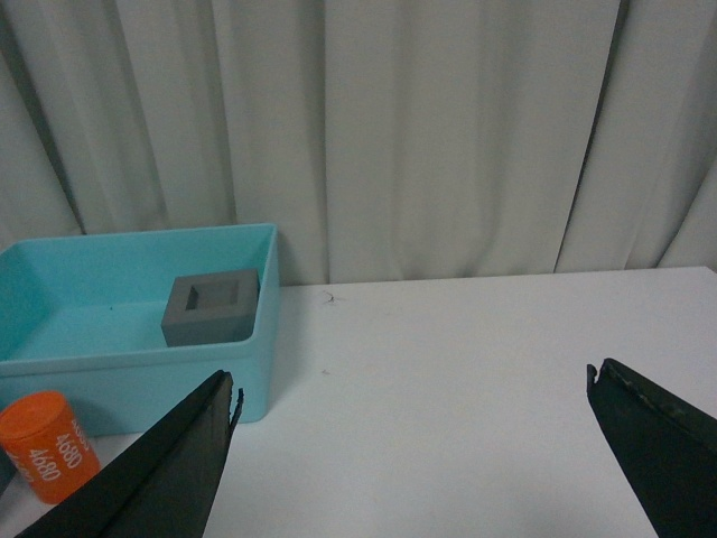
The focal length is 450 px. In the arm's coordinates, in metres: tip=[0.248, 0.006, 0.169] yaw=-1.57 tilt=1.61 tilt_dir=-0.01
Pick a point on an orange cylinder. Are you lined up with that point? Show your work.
Orange cylinder: at (45, 447)
Where the gripper would land if lowered vertically: below the image
Offset right in the image ≈ -0.244 m
Offset up in the image ≈ 0.150 m
Image right, in the arm's axes = (cos(yaw), sin(yaw)) = (cos(-1.57), sin(-1.57)) = (0.001, -1.000)
Image up, in the arm's axes = (-sin(yaw), cos(yaw)) = (1.000, 0.001)
Move = offset right × image right + offset up × image up = -0.244 × (0.001, -1.000) + 0.150 × (1.000, 0.001) = (0.150, 0.244) m
Goal = tip + move = (0.248, 0.006) + (0.150, 0.244) = (0.398, 0.250) m
Distance to move = √(0.150² + 0.244²) = 0.286 m
Lined up (within 0.02 m)? 0.286 ≥ 0.02, so no
